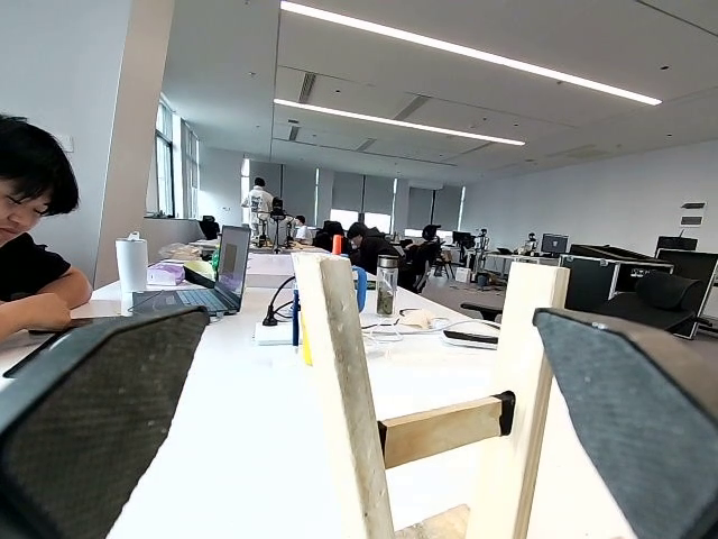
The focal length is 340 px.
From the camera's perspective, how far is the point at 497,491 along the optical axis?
23.3 cm

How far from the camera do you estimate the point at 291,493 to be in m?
0.317

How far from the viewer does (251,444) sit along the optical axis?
38.5 centimetres

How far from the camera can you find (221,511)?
0.293 m

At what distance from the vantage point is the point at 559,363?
0.075 meters

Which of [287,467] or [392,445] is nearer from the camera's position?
[392,445]

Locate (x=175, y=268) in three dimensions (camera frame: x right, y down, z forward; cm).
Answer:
(-73.0, -9.8, 130.2)

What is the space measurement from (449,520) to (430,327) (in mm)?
652

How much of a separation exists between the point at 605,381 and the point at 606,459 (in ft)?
0.047

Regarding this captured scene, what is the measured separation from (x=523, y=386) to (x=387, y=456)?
0.107 metres

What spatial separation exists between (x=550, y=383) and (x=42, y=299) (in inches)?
34.92

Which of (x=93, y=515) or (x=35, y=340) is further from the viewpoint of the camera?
(x=35, y=340)

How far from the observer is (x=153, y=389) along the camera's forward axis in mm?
66

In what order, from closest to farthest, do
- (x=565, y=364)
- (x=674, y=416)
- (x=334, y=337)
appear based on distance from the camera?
1. (x=674, y=416)
2. (x=565, y=364)
3. (x=334, y=337)

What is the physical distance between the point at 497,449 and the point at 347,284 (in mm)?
172

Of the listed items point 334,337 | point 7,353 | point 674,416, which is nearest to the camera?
point 674,416

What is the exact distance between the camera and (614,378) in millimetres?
60

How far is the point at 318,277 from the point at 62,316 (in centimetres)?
81.1

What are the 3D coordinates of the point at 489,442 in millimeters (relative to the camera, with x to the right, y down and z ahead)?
(87, 105, 242)

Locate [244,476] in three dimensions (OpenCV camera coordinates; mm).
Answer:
(-120, 179, 335)

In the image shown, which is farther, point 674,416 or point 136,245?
point 136,245

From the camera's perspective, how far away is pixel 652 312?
135.5 cm

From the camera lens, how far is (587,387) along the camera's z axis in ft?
0.218
